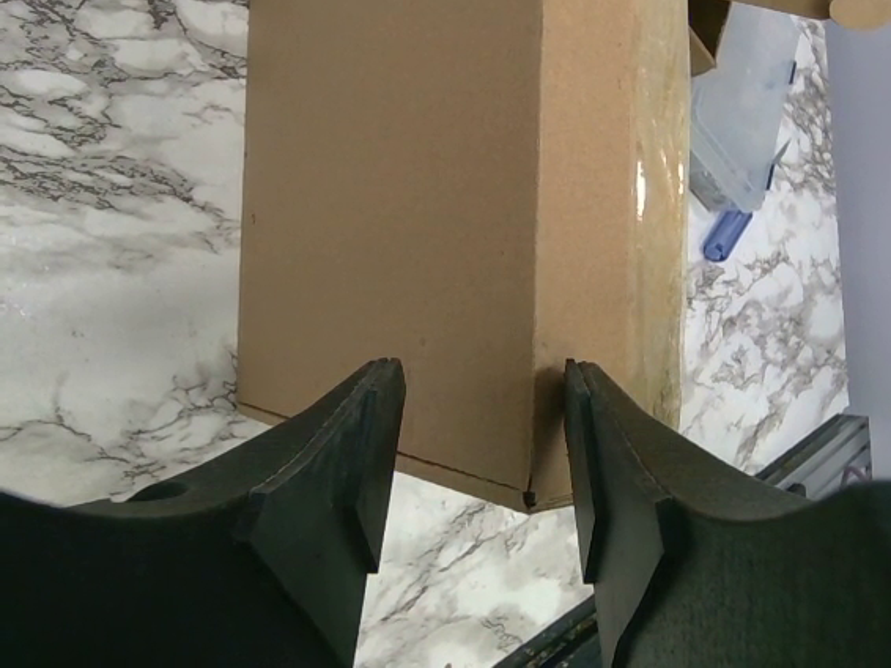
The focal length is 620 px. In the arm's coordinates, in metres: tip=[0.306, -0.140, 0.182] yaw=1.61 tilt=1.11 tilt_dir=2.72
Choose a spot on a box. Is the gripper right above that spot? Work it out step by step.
Box: pixel (466, 123)
Spot straight below the gripper: (304, 361)
Offset right in the image ≈ 0.006 m
Offset up in the image ≈ 0.067 m
Image right, in the arm's axes = (cos(yaw), sin(yaw)) = (cos(1.61), sin(1.61)) = (-0.039, 0.999)
Image up, in the arm's axes = (-sin(yaw), cos(yaw)) = (-0.999, -0.039)
Move = offset right × image right + offset up × image up = 0.006 × (-0.039, 0.999) + 0.067 × (-0.999, -0.039) = (-0.067, 0.003) m
Goal = tip + move = (0.306, -0.140) + (-0.067, 0.003) = (0.239, -0.137) m
Length of the move = √((-0.067)² + 0.003²) = 0.067 m
Lined up (within 0.02 m)? 0.067 ≥ 0.02, so no
